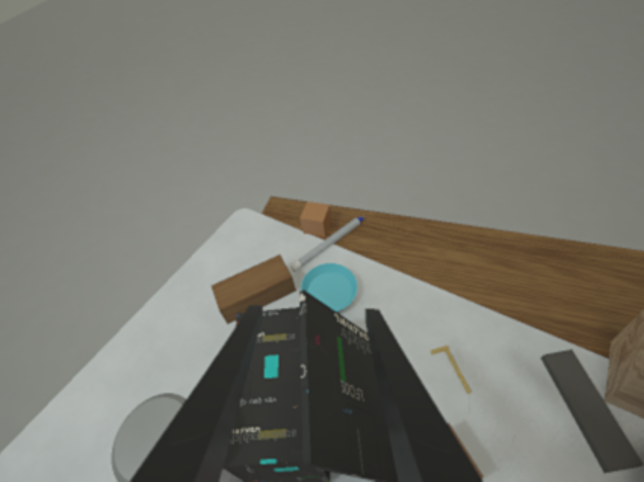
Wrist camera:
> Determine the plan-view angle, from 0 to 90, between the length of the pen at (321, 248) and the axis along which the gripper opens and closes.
40°
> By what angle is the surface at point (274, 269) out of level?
0°
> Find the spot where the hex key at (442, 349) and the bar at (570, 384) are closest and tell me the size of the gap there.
7.4 centimeters
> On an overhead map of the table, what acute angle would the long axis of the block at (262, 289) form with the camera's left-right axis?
27°
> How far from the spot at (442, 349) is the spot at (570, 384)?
10.8 centimeters
